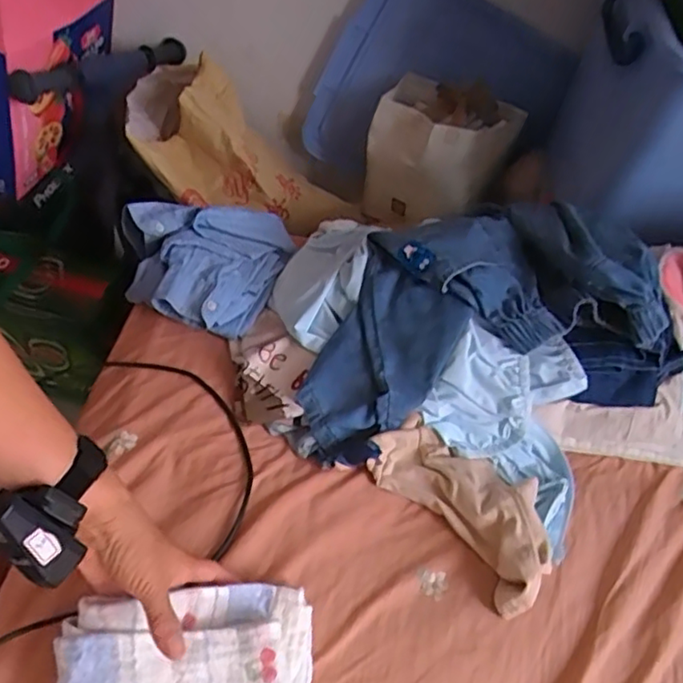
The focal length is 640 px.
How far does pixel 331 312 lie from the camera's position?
684 mm

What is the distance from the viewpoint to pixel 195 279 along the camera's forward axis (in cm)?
70.9

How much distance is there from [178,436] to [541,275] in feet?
1.320

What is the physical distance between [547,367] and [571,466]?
107 millimetres

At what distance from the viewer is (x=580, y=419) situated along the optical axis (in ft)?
2.134

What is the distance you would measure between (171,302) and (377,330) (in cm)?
22.1

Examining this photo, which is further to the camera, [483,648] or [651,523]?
[651,523]

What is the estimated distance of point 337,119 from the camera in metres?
1.141

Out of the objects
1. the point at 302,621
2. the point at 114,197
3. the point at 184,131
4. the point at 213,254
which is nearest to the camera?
the point at 302,621

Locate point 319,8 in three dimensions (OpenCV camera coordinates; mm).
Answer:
(-33, -503, 969)

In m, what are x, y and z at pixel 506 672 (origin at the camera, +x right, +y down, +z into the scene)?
(0.134, 0.270, 0.522)

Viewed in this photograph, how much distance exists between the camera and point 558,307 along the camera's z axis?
65.2 centimetres

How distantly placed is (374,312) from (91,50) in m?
0.739

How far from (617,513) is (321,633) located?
30.9 cm

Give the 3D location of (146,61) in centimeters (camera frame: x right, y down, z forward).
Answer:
(-31.4, -45.1, 103.3)

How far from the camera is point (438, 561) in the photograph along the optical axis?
1.914 feet

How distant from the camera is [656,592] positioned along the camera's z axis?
0.573m

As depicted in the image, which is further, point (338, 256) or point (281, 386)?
point (338, 256)

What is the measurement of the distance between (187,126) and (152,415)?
506 millimetres

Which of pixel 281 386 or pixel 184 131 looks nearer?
pixel 281 386

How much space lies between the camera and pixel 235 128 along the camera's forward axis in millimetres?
968

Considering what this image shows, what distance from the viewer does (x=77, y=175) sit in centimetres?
107.5

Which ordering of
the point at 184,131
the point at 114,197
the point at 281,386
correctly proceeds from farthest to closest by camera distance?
the point at 114,197 > the point at 184,131 > the point at 281,386
